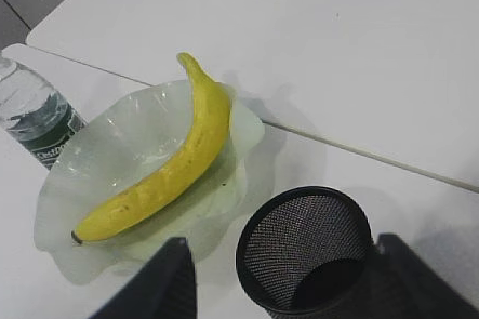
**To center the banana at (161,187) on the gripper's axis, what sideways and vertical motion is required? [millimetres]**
left by 100 millimeters, down by 165 millimeters

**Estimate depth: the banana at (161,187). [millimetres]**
roughly 480 millimeters

